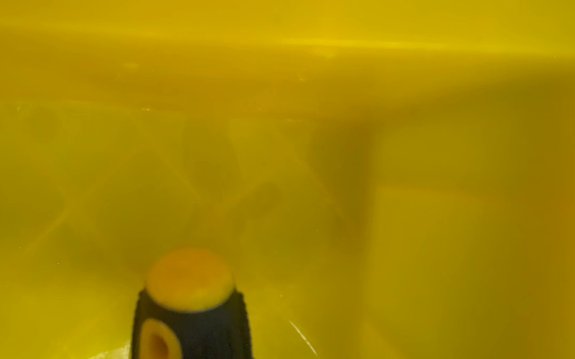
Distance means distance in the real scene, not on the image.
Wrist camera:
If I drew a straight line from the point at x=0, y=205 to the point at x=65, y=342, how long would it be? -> 5 centimeters.
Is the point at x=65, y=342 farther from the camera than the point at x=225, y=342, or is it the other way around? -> The point at x=65, y=342.
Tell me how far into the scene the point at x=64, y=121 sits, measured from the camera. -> 11 centimeters.
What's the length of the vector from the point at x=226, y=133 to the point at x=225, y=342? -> 7 centimeters.
